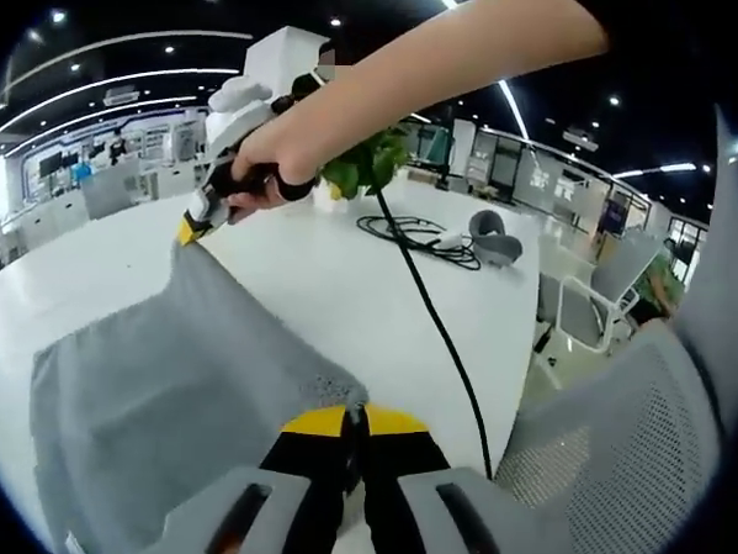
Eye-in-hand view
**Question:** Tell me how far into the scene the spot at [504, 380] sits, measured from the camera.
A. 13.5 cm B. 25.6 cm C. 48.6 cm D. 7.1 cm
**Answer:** B.

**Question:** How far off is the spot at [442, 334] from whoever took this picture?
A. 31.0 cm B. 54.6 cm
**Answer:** A.

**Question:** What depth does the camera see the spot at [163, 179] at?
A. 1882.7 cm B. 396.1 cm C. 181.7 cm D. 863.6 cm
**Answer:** C.

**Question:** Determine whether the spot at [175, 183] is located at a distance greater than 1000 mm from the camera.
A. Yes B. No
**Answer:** A.

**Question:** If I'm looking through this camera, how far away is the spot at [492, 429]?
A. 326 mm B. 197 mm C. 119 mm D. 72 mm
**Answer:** B.

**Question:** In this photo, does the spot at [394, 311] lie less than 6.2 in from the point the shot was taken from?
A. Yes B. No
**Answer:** B.

